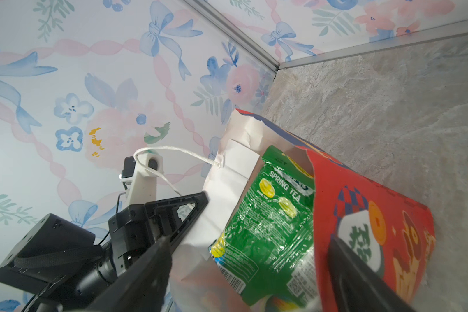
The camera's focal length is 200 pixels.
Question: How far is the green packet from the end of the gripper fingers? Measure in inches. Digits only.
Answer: 2.5

